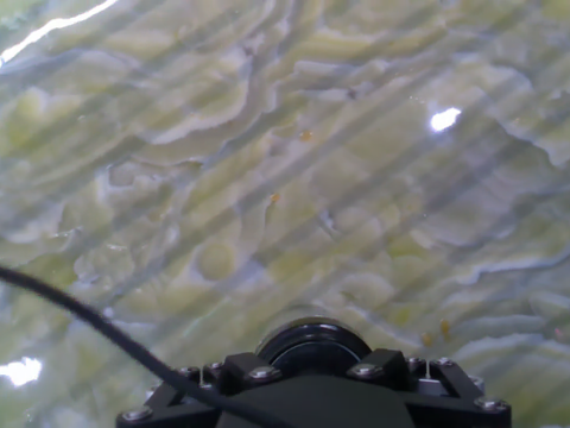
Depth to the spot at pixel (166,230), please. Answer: about 37.9 cm
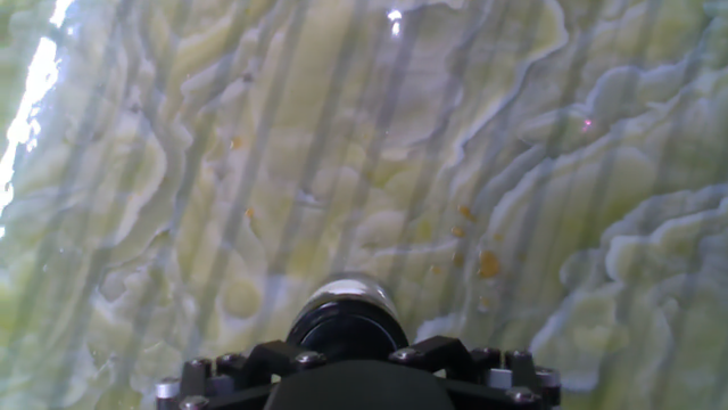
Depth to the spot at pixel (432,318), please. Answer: about 35.6 cm
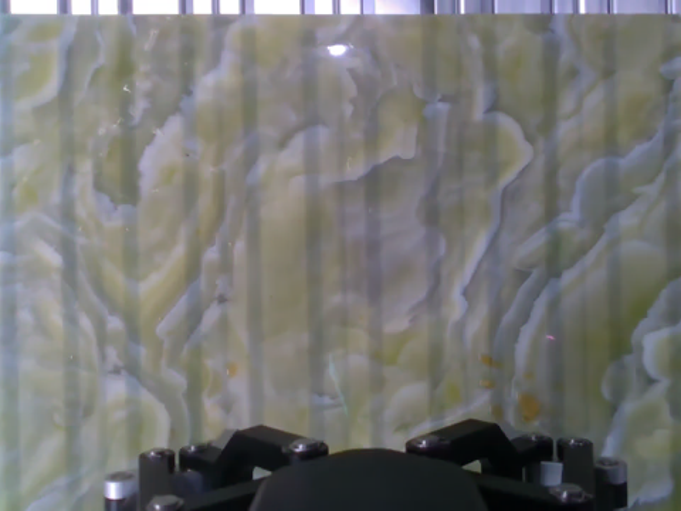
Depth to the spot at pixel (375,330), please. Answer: about 41.9 cm
